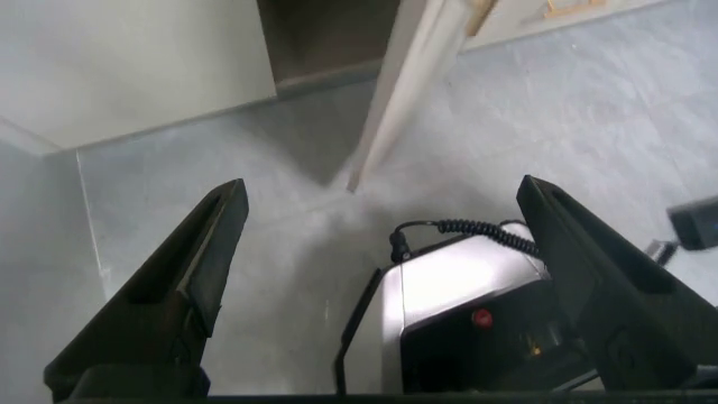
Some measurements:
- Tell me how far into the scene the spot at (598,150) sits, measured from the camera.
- About 0.882 meters.
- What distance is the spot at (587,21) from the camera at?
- About 0.934 meters.
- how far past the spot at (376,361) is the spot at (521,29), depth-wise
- About 0.243 meters.
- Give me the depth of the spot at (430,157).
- About 0.830 meters.
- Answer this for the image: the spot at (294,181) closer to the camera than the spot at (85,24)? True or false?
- False.
